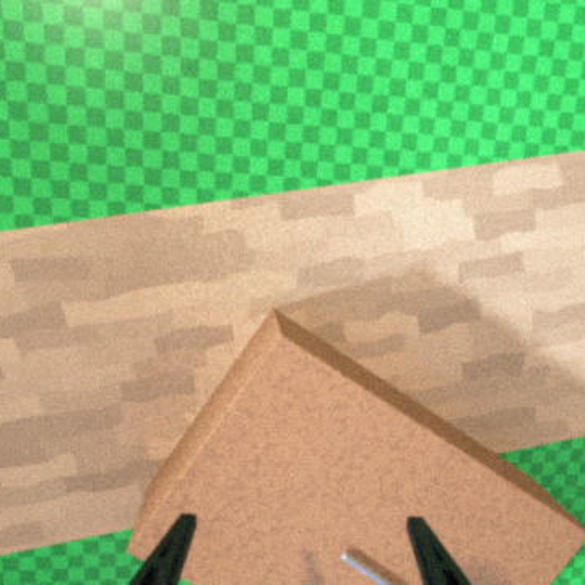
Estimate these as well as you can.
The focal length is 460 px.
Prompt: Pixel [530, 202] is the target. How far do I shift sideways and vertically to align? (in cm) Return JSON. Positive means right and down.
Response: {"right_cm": 15.2, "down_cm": -8.4}

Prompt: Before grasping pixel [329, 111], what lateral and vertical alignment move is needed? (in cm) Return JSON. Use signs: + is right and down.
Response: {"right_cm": 1.6, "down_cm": -13.9}

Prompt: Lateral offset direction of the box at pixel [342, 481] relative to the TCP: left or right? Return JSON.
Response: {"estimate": "right"}

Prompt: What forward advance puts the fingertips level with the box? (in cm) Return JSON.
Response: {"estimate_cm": 11.6}

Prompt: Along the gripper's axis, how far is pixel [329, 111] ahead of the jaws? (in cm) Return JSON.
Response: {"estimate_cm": 18.3}

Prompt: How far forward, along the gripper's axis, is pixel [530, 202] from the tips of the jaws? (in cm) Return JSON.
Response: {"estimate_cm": 19.9}

